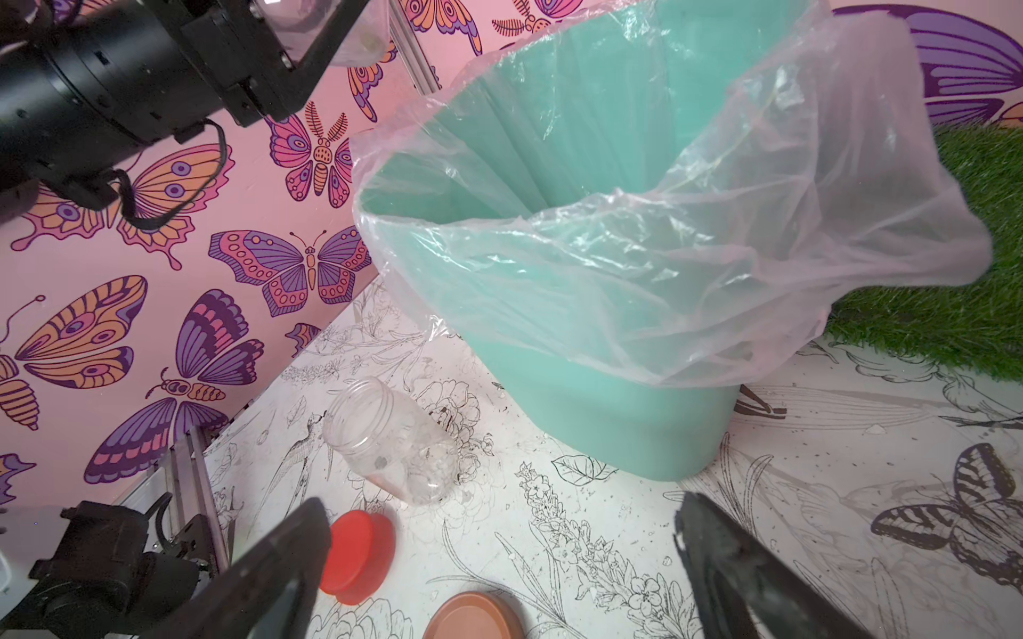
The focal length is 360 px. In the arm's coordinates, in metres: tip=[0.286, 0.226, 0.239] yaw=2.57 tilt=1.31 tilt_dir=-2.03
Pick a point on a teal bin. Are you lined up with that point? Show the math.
Teal bin: pixel (608, 432)
Spot straight below the gripper: below the image
Gap right in the image ≈ 0.017 m
Gap up in the image ≈ 0.098 m
Image right, in the arm's axes = (cos(yaw), sin(yaw)) = (cos(2.57), sin(2.57)) = (-0.841, 0.541)
Image up, in the arm's axes = (-sin(yaw), cos(yaw)) = (-0.541, -0.841)
Move = gap right · image right + gap up · image up = 0.017 · (-0.841, 0.541) + 0.098 · (-0.541, -0.841) = (-0.067, -0.073) m
Goal = tip + move = (0.286, 0.226) + (-0.067, -0.073) = (0.219, 0.153) m
Distance to move = √((-0.067)² + (-0.073)²) = 0.099 m
Lined up (within 0.02 m)? 0.099 ≥ 0.02, so no
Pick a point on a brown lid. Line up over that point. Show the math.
Brown lid: pixel (472, 616)
Spot straight below the gripper: below the image
Gap right in the image ≈ -0.115 m
Gap up in the image ≈ 0.019 m
Image right, in the arm's axes = (cos(yaw), sin(yaw)) = (cos(2.57), sin(2.57)) = (-0.841, 0.541)
Image up, in the arm's axes = (-sin(yaw), cos(yaw)) = (-0.541, -0.841)
Move = gap right · image right + gap up · image up = -0.115 · (-0.841, 0.541) + 0.019 · (-0.541, -0.841) = (0.086, -0.078) m
Goal = tip + move = (0.286, 0.226) + (0.086, -0.078) = (0.372, 0.148) m
Distance to move = √(0.086² + (-0.078)²) = 0.116 m
Lined up to begin with (within 0.02 m)? 0.116 ≥ 0.02, so no
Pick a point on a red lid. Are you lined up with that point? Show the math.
Red lid: pixel (360, 552)
Spot straight below the gripper: below the image
Gap right in the image ≈ -0.227 m
Gap up in the image ≈ 0.065 m
Image right, in the arm's axes = (cos(yaw), sin(yaw)) = (cos(2.57), sin(2.57)) = (-0.841, 0.541)
Image up, in the arm's axes = (-sin(yaw), cos(yaw)) = (-0.541, -0.841)
Move = gap right · image right + gap up · image up = -0.227 · (-0.841, 0.541) + 0.065 · (-0.541, -0.841) = (0.156, -0.177) m
Goal = tip + move = (0.286, 0.226) + (0.156, -0.177) = (0.442, 0.049) m
Distance to move = √(0.156² + (-0.177)²) = 0.236 m
Lined up (within 0.02 m)? 0.236 ≥ 0.02, so no
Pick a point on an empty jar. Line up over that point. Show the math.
Empty jar: pixel (390, 440)
Spot straight below the gripper: below the image
Gap right in the image ≈ -0.153 m
Gap up in the image ≈ 0.114 m
Image right, in the arm's axes = (cos(yaw), sin(yaw)) = (cos(2.57), sin(2.57)) = (-0.841, 0.541)
Image up, in the arm's axes = (-sin(yaw), cos(yaw)) = (-0.541, -0.841)
Move = gap right · image right + gap up · image up = -0.153 · (-0.841, 0.541) + 0.114 · (-0.541, -0.841) = (0.067, -0.179) m
Goal = tip + move = (0.286, 0.226) + (0.067, -0.179) = (0.353, 0.047) m
Distance to move = √(0.067² + (-0.179)²) = 0.191 m
Lined up to begin with (within 0.02 m)? 0.191 ≥ 0.02, so no
